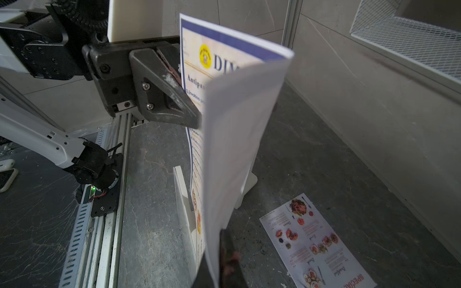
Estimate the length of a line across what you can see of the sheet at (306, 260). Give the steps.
Actual span ≈ 13.8 cm
Edge pixels: (290, 273), (338, 236)
Span in pixels = √((338 − 290)² + (273 − 236)²) = 61 px
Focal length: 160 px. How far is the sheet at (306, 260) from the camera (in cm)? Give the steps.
Depth = focal length × actual span ÷ span in pixels = 160 × 13.8 ÷ 61 = 36.2 cm
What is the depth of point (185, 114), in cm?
14.0
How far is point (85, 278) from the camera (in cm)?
37.5
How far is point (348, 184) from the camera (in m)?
0.434
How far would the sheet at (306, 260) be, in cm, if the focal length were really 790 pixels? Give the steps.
Depth = focal length × actual span ÷ span in pixels = 790 × 13.8 ÷ 61 = 178.7 cm
